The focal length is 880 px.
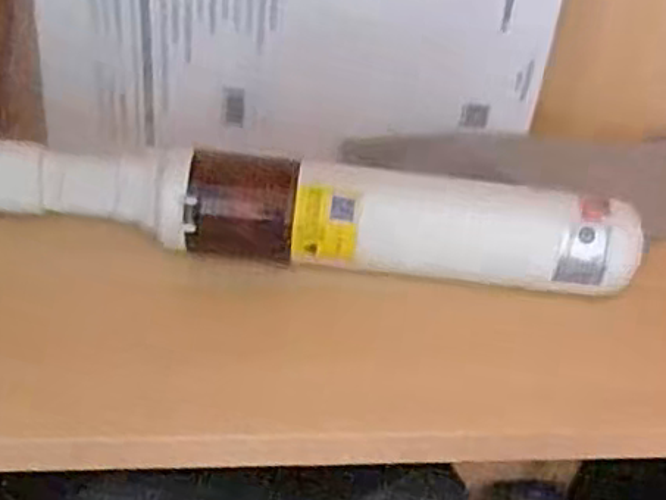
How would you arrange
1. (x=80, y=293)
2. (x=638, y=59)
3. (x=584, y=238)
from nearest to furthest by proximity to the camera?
(x=584, y=238) → (x=80, y=293) → (x=638, y=59)

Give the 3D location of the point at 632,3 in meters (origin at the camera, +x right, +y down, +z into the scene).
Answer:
(0.200, -0.162, 0.609)

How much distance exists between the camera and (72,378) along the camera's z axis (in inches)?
20.47

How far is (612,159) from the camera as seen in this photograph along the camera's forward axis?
64.5 centimetres

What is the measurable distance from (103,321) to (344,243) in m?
0.169

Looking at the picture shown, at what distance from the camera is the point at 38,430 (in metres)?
0.514

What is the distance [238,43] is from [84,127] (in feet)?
0.345

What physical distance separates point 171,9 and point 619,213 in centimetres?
26.4

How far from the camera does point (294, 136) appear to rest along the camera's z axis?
21.33 inches

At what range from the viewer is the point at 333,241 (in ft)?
1.445

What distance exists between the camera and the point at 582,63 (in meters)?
0.617

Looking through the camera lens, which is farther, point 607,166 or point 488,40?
point 607,166

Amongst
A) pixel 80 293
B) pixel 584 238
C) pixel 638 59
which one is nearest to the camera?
pixel 584 238

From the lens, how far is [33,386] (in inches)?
19.94

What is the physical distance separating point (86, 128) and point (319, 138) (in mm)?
139

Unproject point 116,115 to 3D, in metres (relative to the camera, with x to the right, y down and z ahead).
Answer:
(-0.126, -0.077, 0.527)

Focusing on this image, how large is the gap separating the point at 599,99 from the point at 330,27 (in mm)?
219

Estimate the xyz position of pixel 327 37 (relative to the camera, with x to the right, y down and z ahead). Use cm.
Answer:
(-0.3, -11.9, 51.9)

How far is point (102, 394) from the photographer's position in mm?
533

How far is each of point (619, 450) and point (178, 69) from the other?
0.318 metres

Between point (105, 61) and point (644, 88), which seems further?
point (644, 88)

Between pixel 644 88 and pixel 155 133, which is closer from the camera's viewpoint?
pixel 155 133

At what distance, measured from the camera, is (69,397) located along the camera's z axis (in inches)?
20.51
